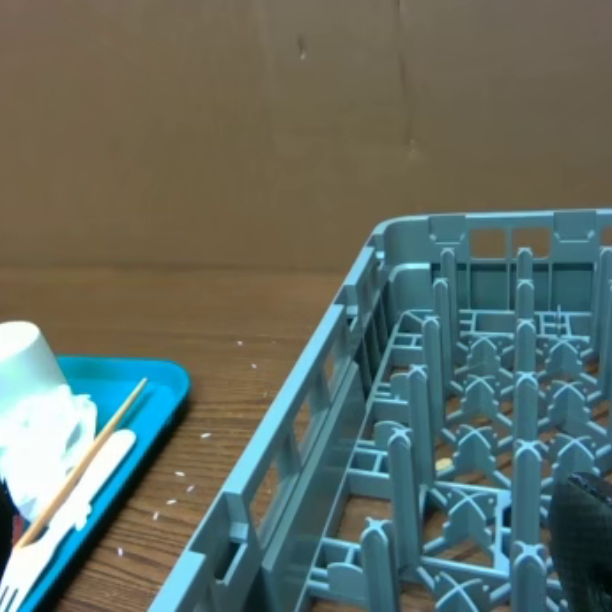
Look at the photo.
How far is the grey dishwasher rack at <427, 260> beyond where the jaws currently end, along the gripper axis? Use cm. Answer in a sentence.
To be level with the grey dishwasher rack at <427, 260>, the gripper must still advance 37.3 cm.
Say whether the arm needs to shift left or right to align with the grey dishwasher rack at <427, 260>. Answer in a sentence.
Relative to my fingers, the grey dishwasher rack at <427, 260> is on my right.
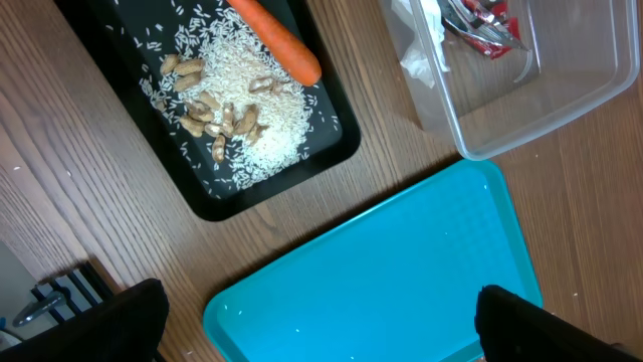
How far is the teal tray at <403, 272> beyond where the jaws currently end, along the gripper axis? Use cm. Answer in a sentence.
To be level with the teal tray at <403, 272>, the gripper must still advance 26.4 cm.
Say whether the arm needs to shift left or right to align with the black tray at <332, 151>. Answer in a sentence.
Relative to my fingers, the black tray at <332, 151> is on my right.
